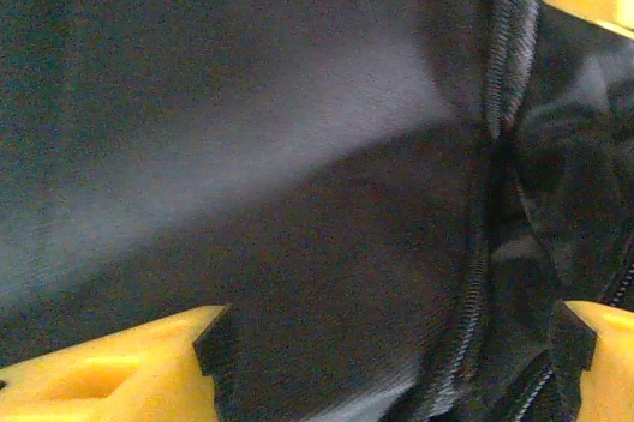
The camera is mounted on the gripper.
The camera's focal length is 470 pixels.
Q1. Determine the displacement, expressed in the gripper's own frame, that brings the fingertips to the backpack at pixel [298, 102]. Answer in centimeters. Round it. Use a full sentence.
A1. Using the gripper's own axes, the move from the fingertips to the backpack at pixel [298, 102] is 3 cm left, 3 cm up and 6 cm forward.

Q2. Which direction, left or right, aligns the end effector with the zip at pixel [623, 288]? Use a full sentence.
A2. To bring the tool in line with the zip at pixel [623, 288], nudge it right.

